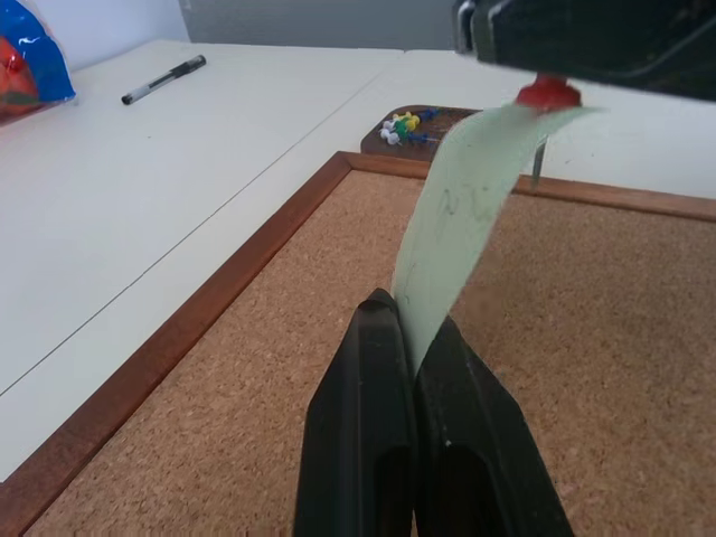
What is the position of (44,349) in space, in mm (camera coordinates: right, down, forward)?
(-136, 34, 190)

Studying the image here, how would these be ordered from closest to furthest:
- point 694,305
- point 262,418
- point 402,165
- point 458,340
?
point 458,340
point 262,418
point 694,305
point 402,165

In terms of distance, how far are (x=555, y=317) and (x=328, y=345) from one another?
0.09 meters

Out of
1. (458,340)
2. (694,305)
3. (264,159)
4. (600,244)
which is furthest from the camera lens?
(264,159)

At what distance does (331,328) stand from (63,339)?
0.12m

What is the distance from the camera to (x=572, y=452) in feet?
0.41

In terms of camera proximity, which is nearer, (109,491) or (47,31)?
(109,491)

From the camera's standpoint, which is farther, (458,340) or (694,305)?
(694,305)

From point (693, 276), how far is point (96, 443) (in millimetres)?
224

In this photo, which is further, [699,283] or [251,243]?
[251,243]

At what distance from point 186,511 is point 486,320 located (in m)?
0.12

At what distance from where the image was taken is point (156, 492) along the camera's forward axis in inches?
4.95

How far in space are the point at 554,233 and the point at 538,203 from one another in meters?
0.03

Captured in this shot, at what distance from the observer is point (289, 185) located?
284 millimetres

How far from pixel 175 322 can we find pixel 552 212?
0.18m

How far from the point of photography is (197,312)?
0.18 metres

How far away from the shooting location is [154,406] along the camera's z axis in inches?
5.86

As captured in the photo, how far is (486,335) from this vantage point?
0.16m

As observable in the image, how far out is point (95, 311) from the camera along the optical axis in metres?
0.21

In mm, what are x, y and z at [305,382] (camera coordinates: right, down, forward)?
(-18, 38, 151)

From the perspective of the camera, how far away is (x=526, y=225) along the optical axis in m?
0.21

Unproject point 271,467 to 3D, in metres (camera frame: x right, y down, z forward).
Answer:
(-0.025, 0.057, 0.129)

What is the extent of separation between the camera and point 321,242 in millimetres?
213
